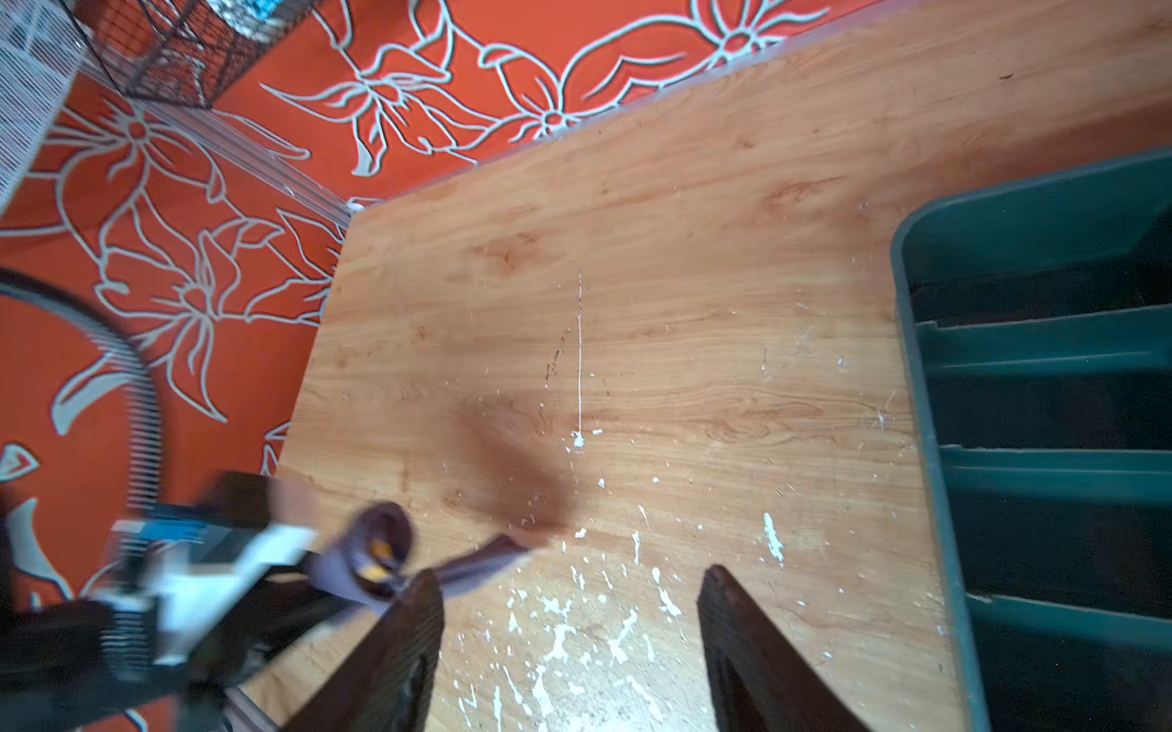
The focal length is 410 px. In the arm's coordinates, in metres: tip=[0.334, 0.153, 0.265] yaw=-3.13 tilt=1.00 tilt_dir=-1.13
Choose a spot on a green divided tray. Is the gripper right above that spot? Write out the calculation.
Green divided tray: at (1031, 268)
Spot straight below the gripper: (757, 554)
Gap right in the picture ≈ 0.182 m
Gap up in the picture ≈ 0.147 m
Picture right, in the arm's axes = (cos(yaw), sin(yaw)) = (cos(-3.13), sin(-3.13)) = (-1.000, -0.012)
Picture up, in the arm's axes = (-sin(yaw), cos(yaw)) = (0.012, -1.000)
Move = gap right × picture right + gap up × picture up = 0.182 × (-1.000, -0.012) + 0.147 × (0.012, -1.000) = (-0.180, -0.149) m
Goal = tip + move = (0.334, 0.153) + (-0.180, -0.149) = (0.154, 0.004) m
Distance to move = √((-0.180)² + (-0.149)²) = 0.234 m
Lined up (within 0.02 m)? 0.234 ≥ 0.02, so no
